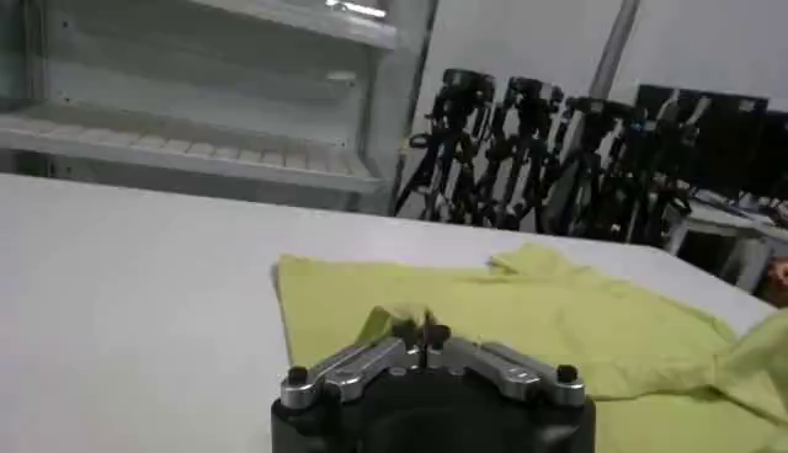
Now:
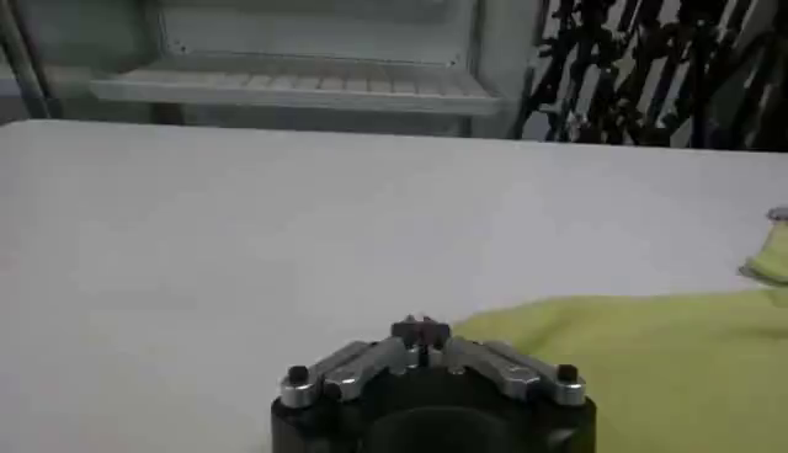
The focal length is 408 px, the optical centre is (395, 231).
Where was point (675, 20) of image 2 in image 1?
[516, 132]
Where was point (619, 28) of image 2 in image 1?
[473, 133]
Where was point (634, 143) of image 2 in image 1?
[492, 225]
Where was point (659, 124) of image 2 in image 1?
[510, 211]
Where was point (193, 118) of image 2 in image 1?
[69, 171]
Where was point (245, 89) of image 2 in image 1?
[133, 147]
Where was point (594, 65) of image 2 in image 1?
[455, 160]
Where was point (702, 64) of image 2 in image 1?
[538, 167]
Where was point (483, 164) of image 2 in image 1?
[345, 231]
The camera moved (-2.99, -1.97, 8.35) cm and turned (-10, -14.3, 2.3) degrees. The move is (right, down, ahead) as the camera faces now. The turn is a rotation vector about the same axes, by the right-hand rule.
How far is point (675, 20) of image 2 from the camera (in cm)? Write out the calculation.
Same point in image 1: (516, 132)
Lens distortion: small
With the camera's turn undone = (516, 132) rotated by (10, 14.3, -2.3) degrees = (645, 26)
Shift in x = 645 - 675 = -30 px
Pixels from centre = 645 - 395 = 250 px
Depth = (focal length * move right - pixels from centre * move ahead) / shift = (408 * (-2.99) - 250 * 8.35) / (-30) = (-1219.92 - 2087.5) / (-30) = -3307.42 / (-30) = 110.2 cm
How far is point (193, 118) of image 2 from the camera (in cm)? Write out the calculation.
Same point in image 1: (69, 171)
Lens distortion: small
With the camera's turn undone = (69, 171) rotated by (10, 14.3, -2.3) degrees = (200, 120)
Shift in x = 200 - 193 = 7 px, too small to triangulate
Depth by eye: about 124.2 cm
